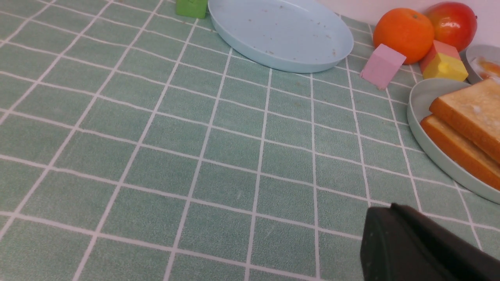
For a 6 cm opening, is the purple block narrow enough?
Yes.
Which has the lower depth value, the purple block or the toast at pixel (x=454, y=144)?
Pretty sure it's the toast.
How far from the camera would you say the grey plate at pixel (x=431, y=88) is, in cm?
Depth: 42.8 cm.
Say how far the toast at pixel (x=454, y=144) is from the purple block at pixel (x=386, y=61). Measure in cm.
roughly 12.1 cm
